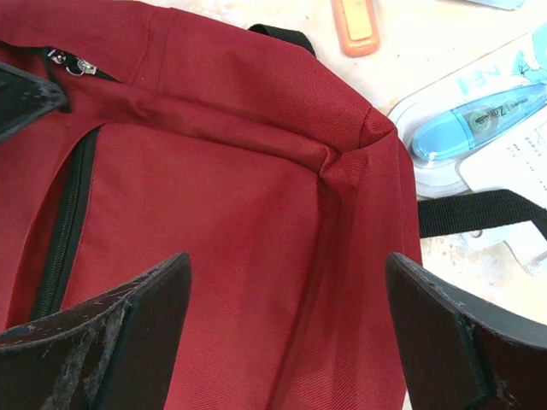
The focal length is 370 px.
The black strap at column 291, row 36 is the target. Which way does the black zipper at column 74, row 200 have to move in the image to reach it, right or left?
right
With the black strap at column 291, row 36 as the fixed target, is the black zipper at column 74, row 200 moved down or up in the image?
up
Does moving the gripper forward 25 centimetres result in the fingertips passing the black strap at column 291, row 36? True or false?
True.
